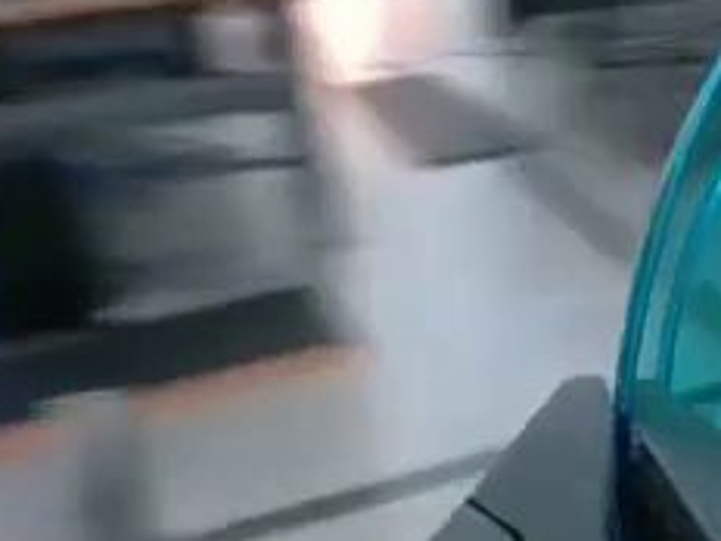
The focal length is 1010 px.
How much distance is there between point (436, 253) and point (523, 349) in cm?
63.8

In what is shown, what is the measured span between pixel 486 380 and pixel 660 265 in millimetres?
2223

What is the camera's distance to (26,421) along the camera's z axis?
2.406 metres

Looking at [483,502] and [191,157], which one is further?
[191,157]

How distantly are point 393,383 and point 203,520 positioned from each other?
56.0 centimetres

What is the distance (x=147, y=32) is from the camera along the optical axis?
2.925m

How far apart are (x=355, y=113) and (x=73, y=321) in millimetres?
1835

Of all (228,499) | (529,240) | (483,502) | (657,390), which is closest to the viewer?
(483,502)

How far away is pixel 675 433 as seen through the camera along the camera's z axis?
8.5 cm

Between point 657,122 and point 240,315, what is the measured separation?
76.53 inches

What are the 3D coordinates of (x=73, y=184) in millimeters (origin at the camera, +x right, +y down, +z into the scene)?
(-705, -216, 2685)

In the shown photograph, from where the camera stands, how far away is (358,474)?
2.047 metres

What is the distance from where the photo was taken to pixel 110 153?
3.231 m

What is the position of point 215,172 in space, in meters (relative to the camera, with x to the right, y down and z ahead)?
(-0.441, -0.313, 3.323)

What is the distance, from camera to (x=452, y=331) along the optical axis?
254.9 cm

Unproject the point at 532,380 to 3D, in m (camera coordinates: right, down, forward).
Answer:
(0.400, 0.253, 2.285)

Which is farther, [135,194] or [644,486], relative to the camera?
[135,194]

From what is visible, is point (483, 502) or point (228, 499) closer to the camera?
point (483, 502)

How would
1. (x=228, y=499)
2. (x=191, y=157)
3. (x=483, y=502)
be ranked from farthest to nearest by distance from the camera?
(x=191, y=157), (x=228, y=499), (x=483, y=502)

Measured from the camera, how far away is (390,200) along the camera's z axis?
11.239ft

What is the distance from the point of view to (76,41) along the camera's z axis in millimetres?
2866

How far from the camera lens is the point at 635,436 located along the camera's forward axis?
8.7cm

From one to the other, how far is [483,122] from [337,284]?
1388 millimetres
